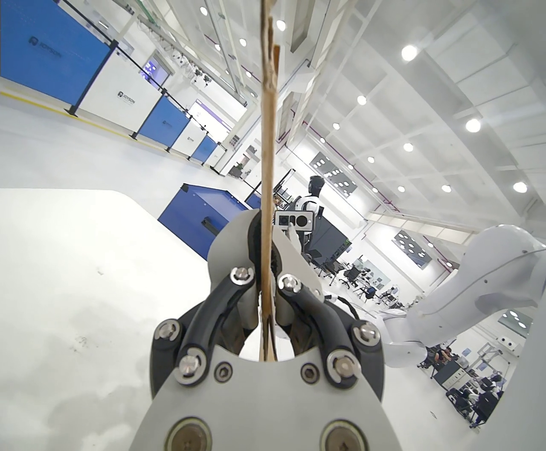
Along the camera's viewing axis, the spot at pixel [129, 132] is 375.4 cm out.
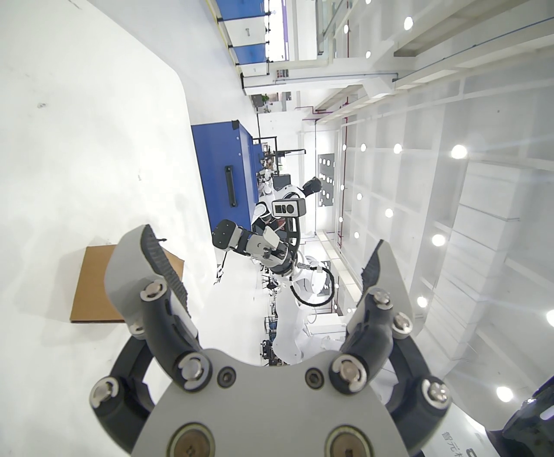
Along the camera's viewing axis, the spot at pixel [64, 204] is 20.3 cm out.
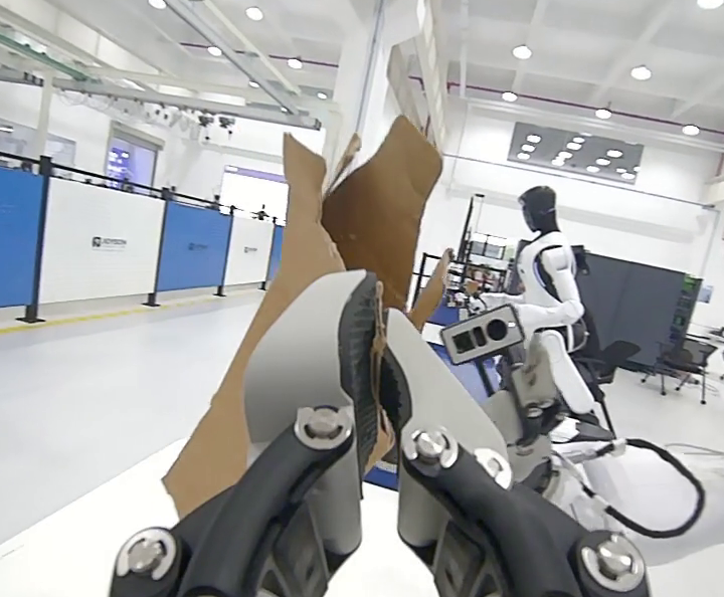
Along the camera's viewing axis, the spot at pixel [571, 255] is 228.7 cm out.
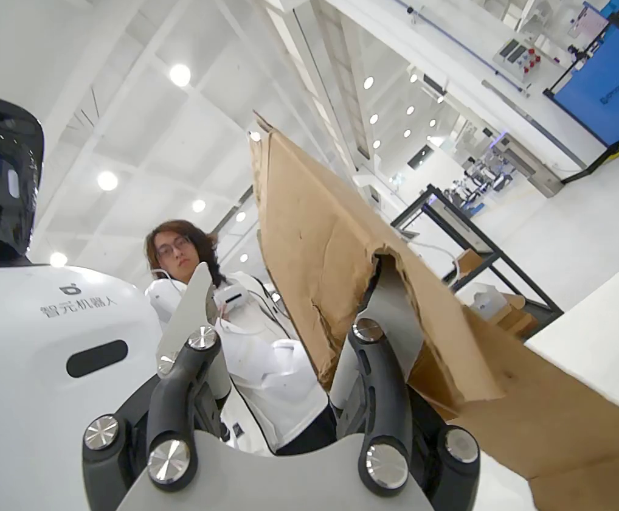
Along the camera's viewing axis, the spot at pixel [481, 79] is 313.5 cm out.
